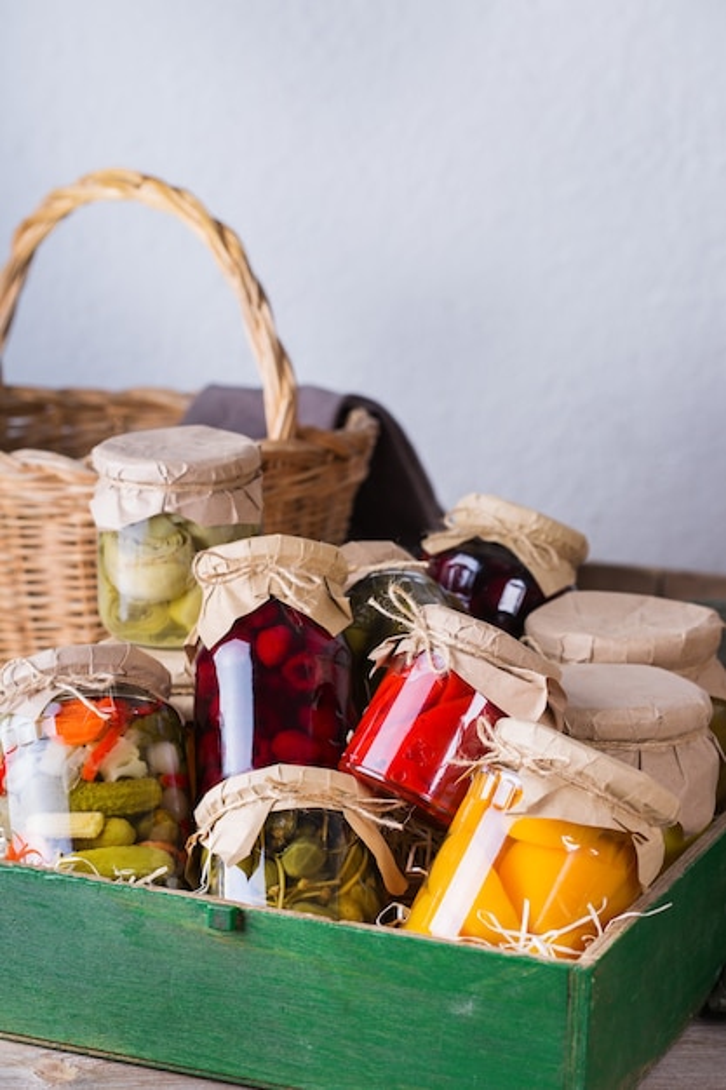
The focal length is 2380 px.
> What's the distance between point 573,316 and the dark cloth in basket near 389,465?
about 0.39 m
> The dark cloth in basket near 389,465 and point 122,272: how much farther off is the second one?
about 0.47 m
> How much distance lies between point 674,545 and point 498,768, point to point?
about 0.90 m
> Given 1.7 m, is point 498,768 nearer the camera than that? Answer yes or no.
yes
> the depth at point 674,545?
about 1.70 m
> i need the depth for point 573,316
about 1.65 m
